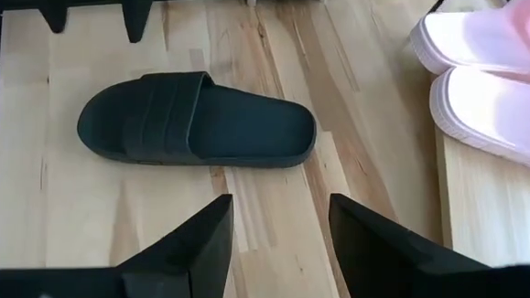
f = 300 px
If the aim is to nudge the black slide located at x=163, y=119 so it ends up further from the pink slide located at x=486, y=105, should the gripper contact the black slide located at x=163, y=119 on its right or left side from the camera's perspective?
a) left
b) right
b
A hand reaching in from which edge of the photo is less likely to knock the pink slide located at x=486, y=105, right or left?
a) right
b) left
b
